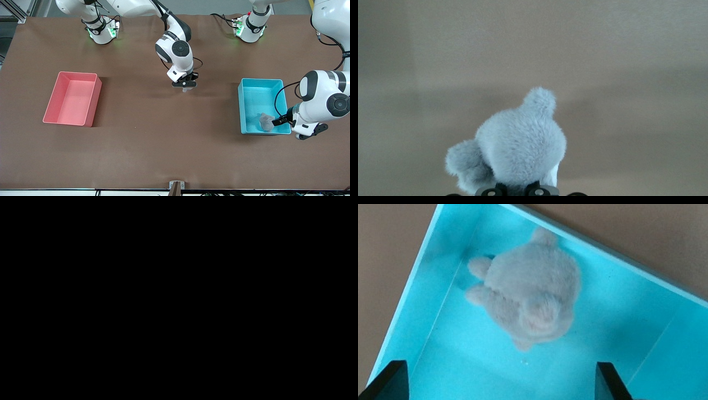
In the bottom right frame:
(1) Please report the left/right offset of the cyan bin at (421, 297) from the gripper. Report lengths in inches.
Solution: 3in left
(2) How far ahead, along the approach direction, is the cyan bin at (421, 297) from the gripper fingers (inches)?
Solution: 5in
